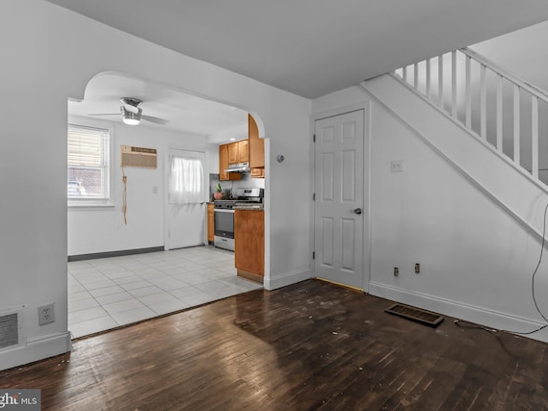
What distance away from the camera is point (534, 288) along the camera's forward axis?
2.27 metres

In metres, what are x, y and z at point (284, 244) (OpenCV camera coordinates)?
(0.14, 0.51, 3.71)

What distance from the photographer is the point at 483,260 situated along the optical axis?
252 cm

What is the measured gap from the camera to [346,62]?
2839 mm

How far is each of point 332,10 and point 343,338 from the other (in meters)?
2.51

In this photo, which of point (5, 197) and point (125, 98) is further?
point (125, 98)

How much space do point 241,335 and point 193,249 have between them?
4.17 metres

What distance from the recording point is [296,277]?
3.82m

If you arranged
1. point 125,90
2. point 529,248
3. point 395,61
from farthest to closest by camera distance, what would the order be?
point 125,90, point 395,61, point 529,248

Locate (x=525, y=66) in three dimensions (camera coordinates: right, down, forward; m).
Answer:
(2.45, -1.35, 2.72)

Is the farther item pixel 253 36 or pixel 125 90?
pixel 125 90

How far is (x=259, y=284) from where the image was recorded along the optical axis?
377 centimetres

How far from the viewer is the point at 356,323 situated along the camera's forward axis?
2570mm

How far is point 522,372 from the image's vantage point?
1.83 metres

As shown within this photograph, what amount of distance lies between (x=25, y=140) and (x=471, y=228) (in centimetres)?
362

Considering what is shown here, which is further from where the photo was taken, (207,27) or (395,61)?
(395,61)

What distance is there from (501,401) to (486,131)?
249 centimetres

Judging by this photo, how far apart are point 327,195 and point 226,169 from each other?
11.8ft

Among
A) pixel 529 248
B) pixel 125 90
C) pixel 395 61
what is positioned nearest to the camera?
pixel 529 248

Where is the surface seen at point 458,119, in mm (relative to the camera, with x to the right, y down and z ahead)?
(1886, -872, 2863)

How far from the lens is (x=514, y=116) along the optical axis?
2.38 metres

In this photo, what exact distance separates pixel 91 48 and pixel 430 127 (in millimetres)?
3034

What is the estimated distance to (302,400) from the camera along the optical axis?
159cm
